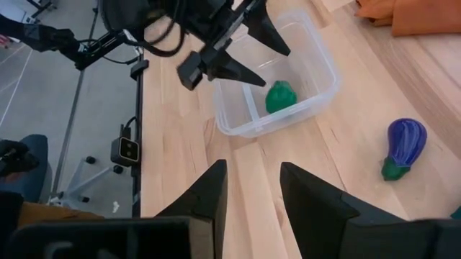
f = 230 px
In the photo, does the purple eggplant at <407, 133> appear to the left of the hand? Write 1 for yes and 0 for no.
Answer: 0
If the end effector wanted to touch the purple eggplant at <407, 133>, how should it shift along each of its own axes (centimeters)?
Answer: 18.5 right, 3.5 down and 14.3 forward
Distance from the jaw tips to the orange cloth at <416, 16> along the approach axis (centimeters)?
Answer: 24.6
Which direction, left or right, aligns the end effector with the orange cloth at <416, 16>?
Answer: right
